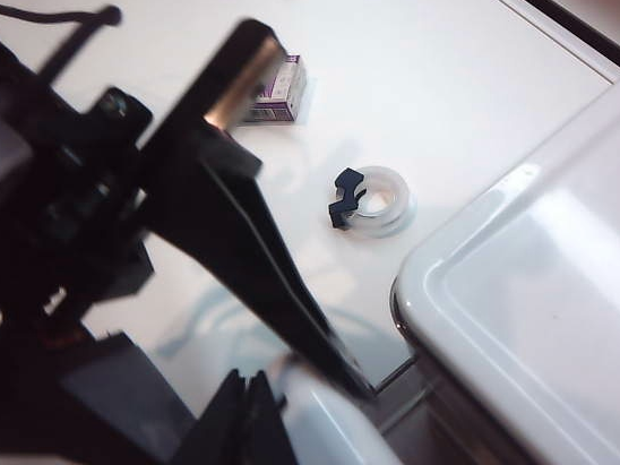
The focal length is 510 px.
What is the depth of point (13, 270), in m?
0.15
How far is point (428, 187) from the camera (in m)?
0.35
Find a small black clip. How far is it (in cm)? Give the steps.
Position in the image: (350, 179)
Edges: (331, 223), (357, 172)
Apparent span = √((357 − 331)² + (223 − 172)²) = 57 px
Physical span ≈ 4.0 cm
Distance from the camera = focal length × physical span ÷ apparent span = 510 × 4.0 ÷ 57 = 35.8 cm
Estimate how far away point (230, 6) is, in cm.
54.6
